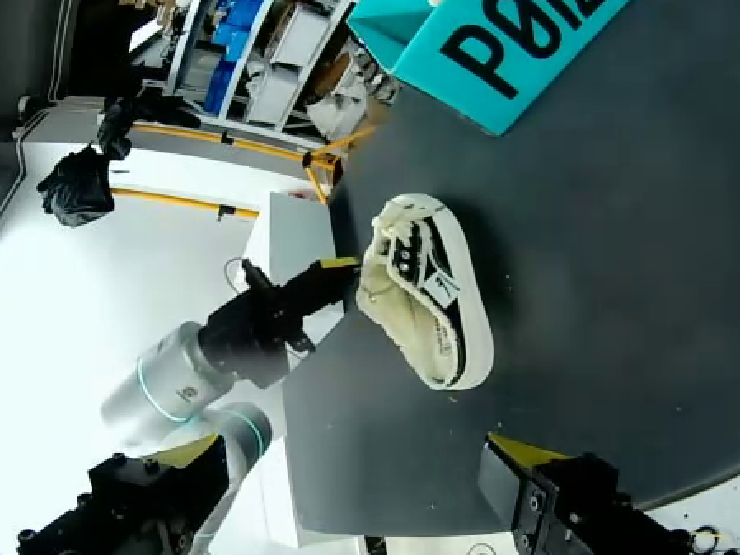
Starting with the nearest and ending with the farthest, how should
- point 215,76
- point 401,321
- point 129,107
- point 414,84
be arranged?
point 414,84 < point 401,321 < point 129,107 < point 215,76

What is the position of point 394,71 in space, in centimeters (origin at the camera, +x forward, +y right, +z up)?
(29.2, 2.5, 19.8)

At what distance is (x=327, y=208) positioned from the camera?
2.552 feet

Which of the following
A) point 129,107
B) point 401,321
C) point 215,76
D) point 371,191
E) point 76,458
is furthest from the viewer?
point 215,76

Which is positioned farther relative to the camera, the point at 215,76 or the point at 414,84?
the point at 215,76

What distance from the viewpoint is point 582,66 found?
10.54 inches

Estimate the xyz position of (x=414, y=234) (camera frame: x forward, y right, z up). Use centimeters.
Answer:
(37.4, 4.8, 4.7)

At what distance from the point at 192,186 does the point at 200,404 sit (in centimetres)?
224.4

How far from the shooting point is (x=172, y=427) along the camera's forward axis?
0.332 meters

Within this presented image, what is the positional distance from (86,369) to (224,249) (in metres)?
1.067

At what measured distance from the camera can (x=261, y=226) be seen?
0.746 meters

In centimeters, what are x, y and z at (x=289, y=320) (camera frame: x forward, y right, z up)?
(35.6, -8.4, -4.4)

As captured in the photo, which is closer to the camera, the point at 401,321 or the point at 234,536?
the point at 401,321

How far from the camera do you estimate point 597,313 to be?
243mm

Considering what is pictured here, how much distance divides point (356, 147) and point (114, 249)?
166.9 centimetres

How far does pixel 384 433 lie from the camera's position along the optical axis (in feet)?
1.508

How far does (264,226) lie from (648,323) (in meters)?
0.689

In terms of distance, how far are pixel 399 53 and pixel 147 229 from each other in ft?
6.356

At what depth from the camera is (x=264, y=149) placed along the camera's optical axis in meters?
2.124

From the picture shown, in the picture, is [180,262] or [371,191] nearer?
[371,191]

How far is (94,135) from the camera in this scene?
1.660 m

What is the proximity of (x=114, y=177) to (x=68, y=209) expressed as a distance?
94.6cm

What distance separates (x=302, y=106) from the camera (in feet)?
8.275
